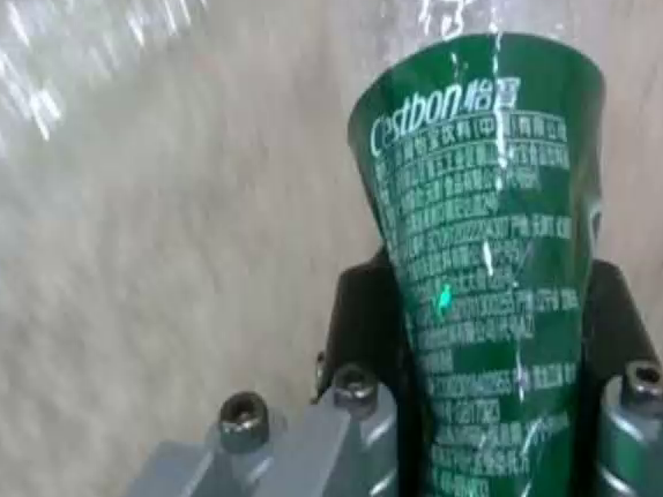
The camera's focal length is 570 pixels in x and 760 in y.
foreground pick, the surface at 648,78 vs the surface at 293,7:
The surface at 648,78
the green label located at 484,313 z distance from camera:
3.5 in
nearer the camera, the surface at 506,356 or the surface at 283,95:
The surface at 506,356
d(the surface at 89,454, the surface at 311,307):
3.5 in
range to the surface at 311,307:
8.0 in
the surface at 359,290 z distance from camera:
4.4 in
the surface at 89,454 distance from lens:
8.4 in
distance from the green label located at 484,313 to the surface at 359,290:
1.2 in
